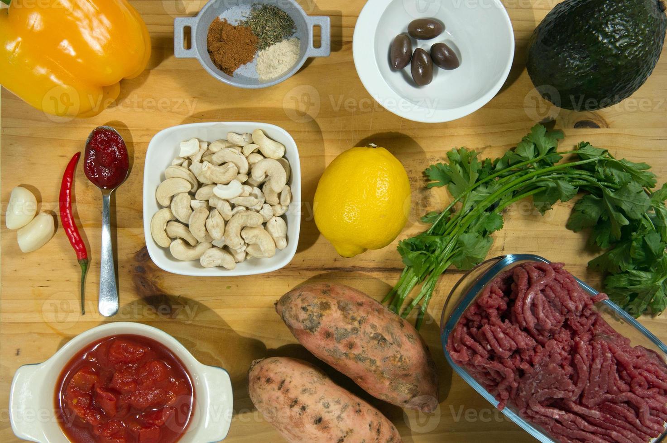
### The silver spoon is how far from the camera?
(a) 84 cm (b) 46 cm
b

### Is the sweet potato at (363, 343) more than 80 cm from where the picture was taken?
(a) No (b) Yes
a

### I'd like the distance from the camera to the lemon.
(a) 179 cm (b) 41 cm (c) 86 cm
b

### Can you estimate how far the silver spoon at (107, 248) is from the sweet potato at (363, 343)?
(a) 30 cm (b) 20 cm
b

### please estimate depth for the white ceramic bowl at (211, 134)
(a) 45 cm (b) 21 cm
a

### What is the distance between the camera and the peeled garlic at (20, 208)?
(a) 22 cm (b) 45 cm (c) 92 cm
b

